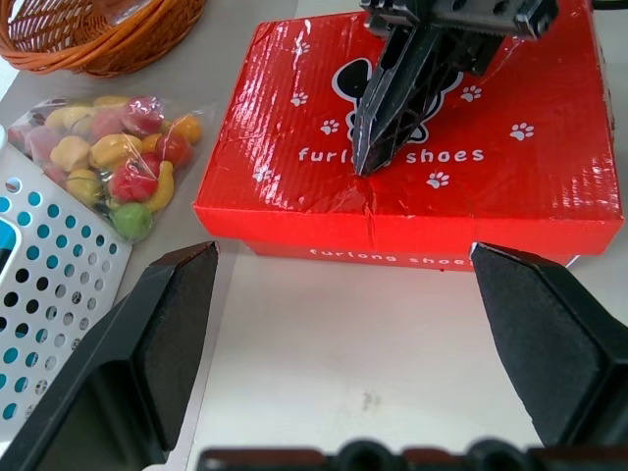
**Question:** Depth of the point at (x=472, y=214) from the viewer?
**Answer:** That's 17.1 centimeters.

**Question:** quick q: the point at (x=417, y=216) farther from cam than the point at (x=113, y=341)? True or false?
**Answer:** true

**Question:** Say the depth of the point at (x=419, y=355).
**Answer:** Around 20.4 centimeters.

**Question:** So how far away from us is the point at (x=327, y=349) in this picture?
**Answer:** 21.9 centimeters or so.

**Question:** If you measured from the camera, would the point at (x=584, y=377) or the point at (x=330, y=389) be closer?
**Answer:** The nearer one is the point at (x=584, y=377).

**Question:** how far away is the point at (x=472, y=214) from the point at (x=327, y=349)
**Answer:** About 10.8 centimeters.

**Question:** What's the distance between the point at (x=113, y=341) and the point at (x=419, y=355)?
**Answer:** approx 17.3 centimeters

